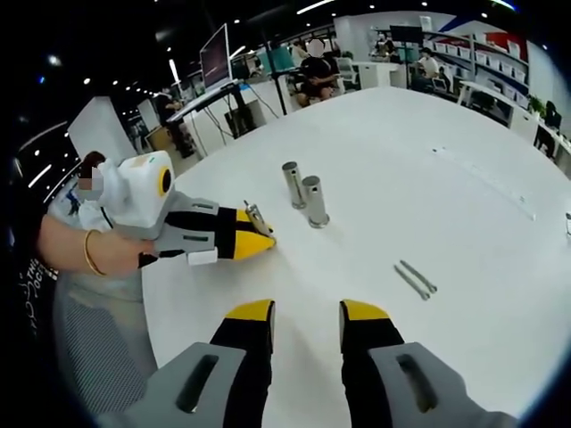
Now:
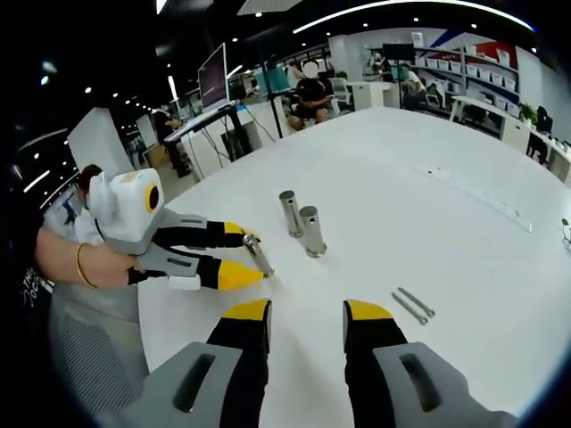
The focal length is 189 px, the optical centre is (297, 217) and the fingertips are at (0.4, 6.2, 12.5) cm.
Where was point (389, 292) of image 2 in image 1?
[391, 264]
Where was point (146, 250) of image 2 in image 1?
[159, 234]
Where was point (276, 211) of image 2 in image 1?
[279, 183]
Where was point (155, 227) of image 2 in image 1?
[166, 211]
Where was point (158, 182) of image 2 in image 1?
[170, 164]
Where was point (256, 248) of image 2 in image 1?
[258, 218]
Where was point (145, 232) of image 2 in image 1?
[158, 216]
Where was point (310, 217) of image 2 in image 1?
[312, 186]
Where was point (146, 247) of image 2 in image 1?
[159, 231]
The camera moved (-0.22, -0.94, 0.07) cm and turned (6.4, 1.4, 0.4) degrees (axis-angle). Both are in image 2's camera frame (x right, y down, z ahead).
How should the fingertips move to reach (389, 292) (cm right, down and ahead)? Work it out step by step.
Match in image 1: (391, 264)
Lens distortion: too large to triangulate
Depth by eye: about 17.4 cm
Right of the camera: about 9.8 cm
Down from the camera: about 7.9 cm
From the fingertips = (right, down, depth) - fingertips = (9.8, 7.9, 17.4) - (0.4, 6.2, 12.5) = (9.4, 1.7, 4.9) cm
If I closed now, would that point be between the fingertips? no
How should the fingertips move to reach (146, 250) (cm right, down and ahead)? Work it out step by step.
Match in image 1: (159, 234)
Lens distortion: too large to triangulate
Depth by eye: about 13.9 cm
Right of the camera: about -14.7 cm
Down from the camera: about 3.2 cm
From the fingertips = (right, down, depth) - fingertips = (-14.7, 3.2, 13.9) - (0.4, 6.2, 12.5) = (-15.1, -3.0, 1.4) cm
If I closed now, would that point be between the fingertips? no
